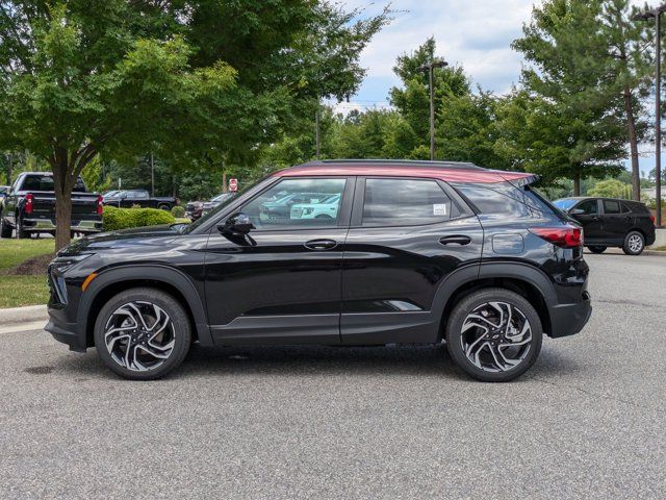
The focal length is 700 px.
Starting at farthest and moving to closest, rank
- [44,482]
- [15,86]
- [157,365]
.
[15,86]
[157,365]
[44,482]

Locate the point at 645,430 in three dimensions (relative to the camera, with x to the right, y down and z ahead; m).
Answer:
(1.94, 1.12, 4.35)

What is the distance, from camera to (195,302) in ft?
17.8

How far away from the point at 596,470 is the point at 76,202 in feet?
53.0

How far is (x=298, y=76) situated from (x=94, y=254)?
786cm

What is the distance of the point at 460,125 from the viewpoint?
1587 inches

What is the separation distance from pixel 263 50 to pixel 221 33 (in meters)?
1.03

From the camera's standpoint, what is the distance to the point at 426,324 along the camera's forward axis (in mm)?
5465

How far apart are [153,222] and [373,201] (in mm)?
14509

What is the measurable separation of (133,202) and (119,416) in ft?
137

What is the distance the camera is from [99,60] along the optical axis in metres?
10.2

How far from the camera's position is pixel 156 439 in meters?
4.16

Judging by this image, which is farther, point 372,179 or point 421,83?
point 421,83

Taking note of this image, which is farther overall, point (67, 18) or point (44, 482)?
point (67, 18)

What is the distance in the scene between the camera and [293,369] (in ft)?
19.6

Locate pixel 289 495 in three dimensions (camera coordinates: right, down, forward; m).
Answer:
(-0.21, 1.18, 3.37)

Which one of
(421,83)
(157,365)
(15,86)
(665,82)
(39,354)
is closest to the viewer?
(157,365)

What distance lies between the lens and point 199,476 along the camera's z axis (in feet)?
11.8

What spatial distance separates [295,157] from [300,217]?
145 ft

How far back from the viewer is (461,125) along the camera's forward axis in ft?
132

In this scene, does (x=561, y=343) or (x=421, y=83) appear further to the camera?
(x=421, y=83)

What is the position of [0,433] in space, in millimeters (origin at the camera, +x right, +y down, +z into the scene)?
(-2016, 1114, 4258)

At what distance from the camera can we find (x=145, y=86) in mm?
9484
